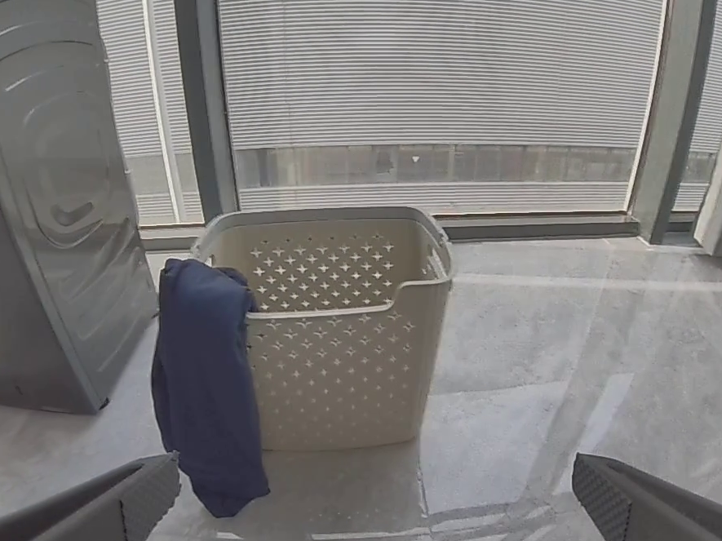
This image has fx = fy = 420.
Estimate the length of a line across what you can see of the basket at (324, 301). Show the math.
Physical size ~ 41.5 cm
Endpoints: (321, 209), (330, 450)
Apparent size = sqrt((330 - 321)**2 + (450 - 209)**2) = 241 px
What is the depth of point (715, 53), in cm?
106.0
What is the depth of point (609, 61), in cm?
121.2
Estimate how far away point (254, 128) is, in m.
1.254
